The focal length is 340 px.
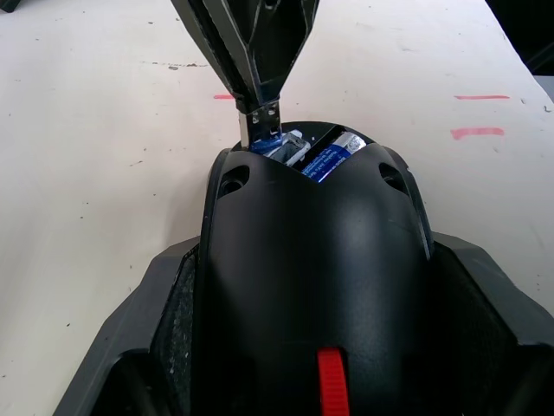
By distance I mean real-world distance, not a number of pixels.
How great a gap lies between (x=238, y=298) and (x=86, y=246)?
62 millimetres

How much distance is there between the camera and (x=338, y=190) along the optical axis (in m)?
0.084

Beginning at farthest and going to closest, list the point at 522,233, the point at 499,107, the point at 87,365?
the point at 499,107, the point at 522,233, the point at 87,365

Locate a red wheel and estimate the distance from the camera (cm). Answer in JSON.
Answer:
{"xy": [331, 381], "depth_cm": 6.3}

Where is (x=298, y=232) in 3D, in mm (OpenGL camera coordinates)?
(4, -5, -79)

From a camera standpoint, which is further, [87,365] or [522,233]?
[522,233]

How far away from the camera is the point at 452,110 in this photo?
0.139 meters

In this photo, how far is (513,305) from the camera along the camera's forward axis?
6.3 cm

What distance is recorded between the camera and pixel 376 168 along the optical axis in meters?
0.091

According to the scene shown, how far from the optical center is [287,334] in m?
0.070

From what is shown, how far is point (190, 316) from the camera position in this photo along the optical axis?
7.4 cm

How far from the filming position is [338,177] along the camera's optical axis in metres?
0.087

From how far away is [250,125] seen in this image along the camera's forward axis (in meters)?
0.092

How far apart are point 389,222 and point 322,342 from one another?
32 millimetres

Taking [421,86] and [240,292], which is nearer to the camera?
[240,292]

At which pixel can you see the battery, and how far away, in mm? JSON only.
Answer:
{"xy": [333, 156], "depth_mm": 94}

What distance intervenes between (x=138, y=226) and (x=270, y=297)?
0.194 ft

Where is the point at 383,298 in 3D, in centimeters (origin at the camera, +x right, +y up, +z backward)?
(2.2, -1.9, -7.3)

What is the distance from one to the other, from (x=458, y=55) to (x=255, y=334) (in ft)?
0.522
